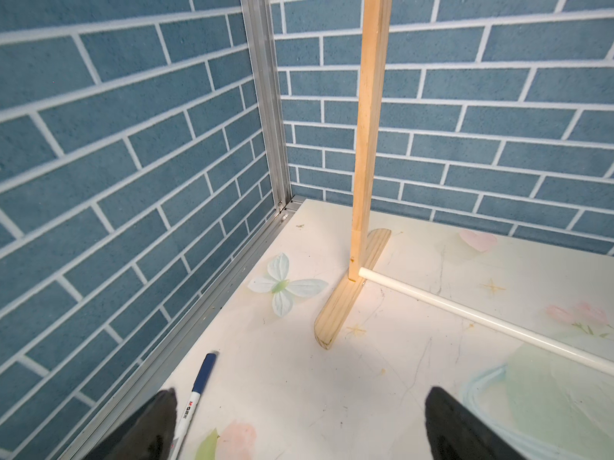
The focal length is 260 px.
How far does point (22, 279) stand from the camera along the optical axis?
223 mm

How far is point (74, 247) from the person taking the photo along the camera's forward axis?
0.840ft

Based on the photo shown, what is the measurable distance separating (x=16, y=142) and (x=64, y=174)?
38 millimetres

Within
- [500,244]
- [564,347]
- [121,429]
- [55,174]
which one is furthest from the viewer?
[500,244]

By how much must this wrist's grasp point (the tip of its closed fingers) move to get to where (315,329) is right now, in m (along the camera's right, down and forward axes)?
(0.013, 0.065, 0.232)

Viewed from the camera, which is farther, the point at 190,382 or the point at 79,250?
the point at 190,382

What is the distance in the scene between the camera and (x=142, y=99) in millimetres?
294

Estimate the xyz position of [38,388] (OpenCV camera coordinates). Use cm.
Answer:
(-27.9, 15.3, 24.8)

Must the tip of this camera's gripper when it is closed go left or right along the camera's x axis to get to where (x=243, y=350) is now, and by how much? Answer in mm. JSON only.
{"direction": "left", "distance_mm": 76}

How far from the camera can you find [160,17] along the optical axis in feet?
0.977

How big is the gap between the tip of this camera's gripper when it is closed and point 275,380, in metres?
0.218

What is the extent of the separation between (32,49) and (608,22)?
537 mm

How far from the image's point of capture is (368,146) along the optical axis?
0.261 m

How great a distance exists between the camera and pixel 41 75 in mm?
215

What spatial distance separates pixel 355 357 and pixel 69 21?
40.8 centimetres

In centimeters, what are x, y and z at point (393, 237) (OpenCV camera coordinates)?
(14.8, 1.5, 44.6)

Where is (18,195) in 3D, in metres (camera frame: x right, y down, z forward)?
(-0.244, -0.028, 0.212)

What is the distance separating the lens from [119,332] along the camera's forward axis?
1.041ft

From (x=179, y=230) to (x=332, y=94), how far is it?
322mm

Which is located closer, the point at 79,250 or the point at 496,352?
the point at 79,250

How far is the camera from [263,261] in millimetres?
424

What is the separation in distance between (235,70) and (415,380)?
1.540 feet

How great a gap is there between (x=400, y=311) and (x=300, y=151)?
34.9cm

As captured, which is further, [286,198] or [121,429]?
[286,198]

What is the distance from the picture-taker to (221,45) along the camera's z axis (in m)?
0.383

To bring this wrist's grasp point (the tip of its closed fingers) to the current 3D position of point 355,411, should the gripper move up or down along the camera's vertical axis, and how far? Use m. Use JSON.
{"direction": "down", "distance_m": 0.117}

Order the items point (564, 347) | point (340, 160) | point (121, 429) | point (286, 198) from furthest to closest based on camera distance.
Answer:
point (286, 198), point (340, 160), point (564, 347), point (121, 429)
